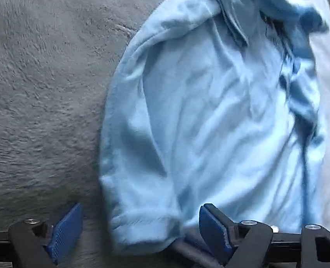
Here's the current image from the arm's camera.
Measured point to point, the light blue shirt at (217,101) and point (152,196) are 11 cm apart.
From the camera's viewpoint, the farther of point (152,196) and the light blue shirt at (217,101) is the light blue shirt at (217,101).
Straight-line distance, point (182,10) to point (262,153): 15 cm.
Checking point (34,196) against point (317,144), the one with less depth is point (34,196).
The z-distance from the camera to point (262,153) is 28 cm.
